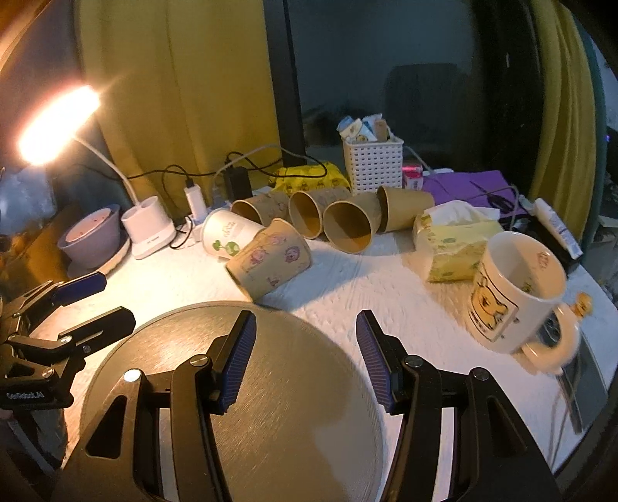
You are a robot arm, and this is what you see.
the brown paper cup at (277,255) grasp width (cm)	5.9
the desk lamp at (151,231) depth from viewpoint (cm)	40.0
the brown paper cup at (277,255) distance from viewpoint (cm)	25.2
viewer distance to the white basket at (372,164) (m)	0.378
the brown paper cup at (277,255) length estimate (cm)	8.7
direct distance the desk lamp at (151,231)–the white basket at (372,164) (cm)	43.5
